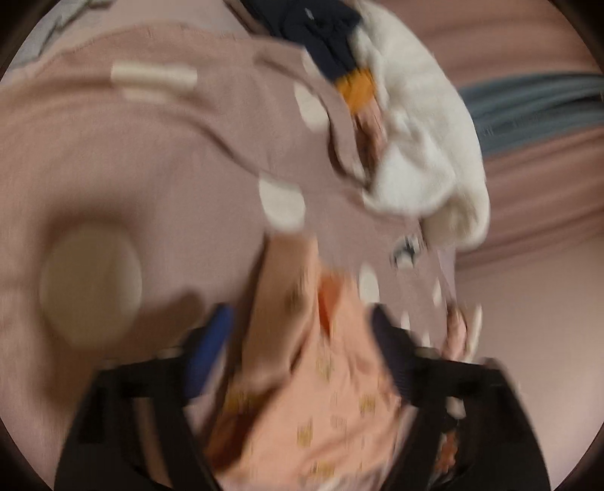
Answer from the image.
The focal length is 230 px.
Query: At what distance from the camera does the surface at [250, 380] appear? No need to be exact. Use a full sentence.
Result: The camera sees the surface at [250, 380] at a depth of 13 centimetres.
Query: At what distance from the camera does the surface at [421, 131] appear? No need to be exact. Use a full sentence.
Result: The camera sees the surface at [421, 131] at a depth of 32 centimetres.
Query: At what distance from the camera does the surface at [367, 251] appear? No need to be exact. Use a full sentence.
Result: The camera sees the surface at [367, 251] at a depth of 37 centimetres.
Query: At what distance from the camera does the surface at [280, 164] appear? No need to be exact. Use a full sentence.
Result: The camera sees the surface at [280, 164] at a depth of 23 centimetres.
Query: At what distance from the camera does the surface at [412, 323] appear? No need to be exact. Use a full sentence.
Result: The camera sees the surface at [412, 323] at a depth of 49 centimetres.
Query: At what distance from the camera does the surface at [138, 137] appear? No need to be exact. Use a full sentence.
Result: The camera sees the surface at [138, 137] at a depth of 12 centimetres.
